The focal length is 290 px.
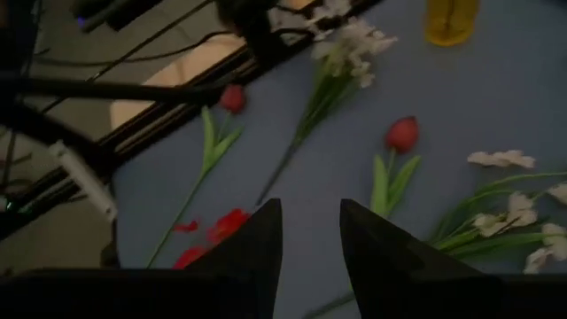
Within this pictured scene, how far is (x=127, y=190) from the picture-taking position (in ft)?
1.62

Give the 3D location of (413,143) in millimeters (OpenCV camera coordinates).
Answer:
(152, -22, 342)

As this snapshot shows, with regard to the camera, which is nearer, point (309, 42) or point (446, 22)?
point (446, 22)

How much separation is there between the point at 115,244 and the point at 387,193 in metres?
0.41

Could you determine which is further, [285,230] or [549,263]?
[285,230]

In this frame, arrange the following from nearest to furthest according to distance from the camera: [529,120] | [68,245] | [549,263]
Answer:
[549,263]
[529,120]
[68,245]

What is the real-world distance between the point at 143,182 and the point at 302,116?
0.958 feet

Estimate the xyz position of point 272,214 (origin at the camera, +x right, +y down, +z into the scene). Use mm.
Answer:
(-4, 17, 89)

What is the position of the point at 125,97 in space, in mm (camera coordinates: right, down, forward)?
(-243, -96, 432)

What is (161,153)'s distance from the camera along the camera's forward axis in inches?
19.73

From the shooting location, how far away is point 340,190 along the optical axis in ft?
1.20

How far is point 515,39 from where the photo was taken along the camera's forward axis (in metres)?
0.37

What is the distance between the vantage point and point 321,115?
41.9cm

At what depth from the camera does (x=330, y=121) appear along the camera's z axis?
414mm

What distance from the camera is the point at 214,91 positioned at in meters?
0.48

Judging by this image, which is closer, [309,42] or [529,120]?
[529,120]

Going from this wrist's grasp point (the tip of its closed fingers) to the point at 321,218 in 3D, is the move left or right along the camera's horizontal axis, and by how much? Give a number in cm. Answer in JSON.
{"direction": "right", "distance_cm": 3.3}

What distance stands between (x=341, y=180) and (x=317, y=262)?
10.6 centimetres

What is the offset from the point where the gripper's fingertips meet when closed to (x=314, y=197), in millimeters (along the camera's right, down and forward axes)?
(26, 28, 265)

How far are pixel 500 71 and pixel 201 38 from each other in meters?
0.55

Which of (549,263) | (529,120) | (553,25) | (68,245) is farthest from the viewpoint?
(68,245)

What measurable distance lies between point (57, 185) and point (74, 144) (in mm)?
151

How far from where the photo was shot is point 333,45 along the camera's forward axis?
1.352ft

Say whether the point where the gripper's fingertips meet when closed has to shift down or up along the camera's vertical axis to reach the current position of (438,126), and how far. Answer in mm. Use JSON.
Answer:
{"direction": "up", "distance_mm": 62}

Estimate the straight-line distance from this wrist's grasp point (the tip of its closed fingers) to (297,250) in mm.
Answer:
259

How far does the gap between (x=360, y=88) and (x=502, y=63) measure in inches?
7.05

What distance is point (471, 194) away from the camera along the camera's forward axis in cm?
31.2
